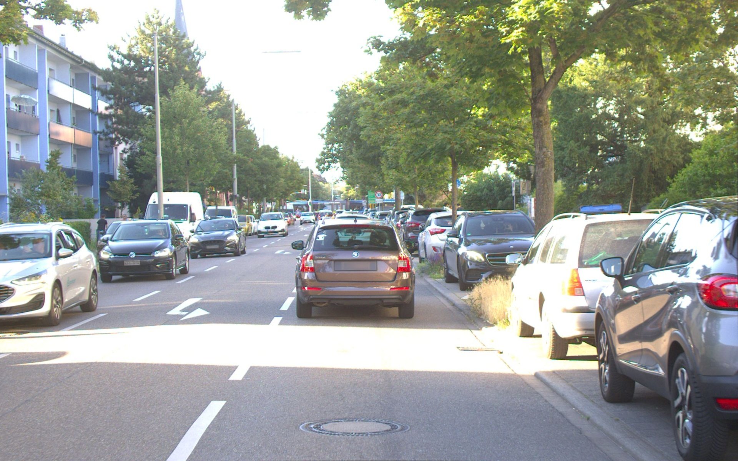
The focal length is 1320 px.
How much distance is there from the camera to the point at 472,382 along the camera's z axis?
12.2m

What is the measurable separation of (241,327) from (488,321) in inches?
139

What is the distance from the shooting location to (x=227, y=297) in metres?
24.1

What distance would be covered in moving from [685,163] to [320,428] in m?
32.6

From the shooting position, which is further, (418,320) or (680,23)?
(680,23)

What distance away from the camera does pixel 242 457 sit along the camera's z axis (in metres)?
8.32

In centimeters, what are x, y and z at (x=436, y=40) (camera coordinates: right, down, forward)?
(96, -253, 1808)

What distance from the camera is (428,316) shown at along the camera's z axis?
66.0 feet

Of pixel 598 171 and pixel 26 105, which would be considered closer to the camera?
pixel 598 171

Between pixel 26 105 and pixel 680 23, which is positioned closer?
pixel 680 23

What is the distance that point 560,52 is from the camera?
719 inches

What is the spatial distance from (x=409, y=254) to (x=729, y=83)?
10.8 meters

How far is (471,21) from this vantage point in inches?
689

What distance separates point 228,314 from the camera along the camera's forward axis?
20190mm

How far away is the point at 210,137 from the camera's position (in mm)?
61606

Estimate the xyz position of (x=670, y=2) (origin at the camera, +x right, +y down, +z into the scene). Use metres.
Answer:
(4.14, -3.03, 17.96)

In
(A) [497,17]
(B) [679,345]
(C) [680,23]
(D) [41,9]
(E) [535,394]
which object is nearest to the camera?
(B) [679,345]

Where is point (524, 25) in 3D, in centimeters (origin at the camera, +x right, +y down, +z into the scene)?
(207, -261, 1725)

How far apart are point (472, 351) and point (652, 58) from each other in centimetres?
716

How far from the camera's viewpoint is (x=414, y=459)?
8.34 m

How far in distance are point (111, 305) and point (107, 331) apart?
4.44 metres

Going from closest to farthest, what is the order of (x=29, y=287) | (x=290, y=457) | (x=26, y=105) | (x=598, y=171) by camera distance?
(x=290, y=457)
(x=29, y=287)
(x=598, y=171)
(x=26, y=105)

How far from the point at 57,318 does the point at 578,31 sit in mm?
8502
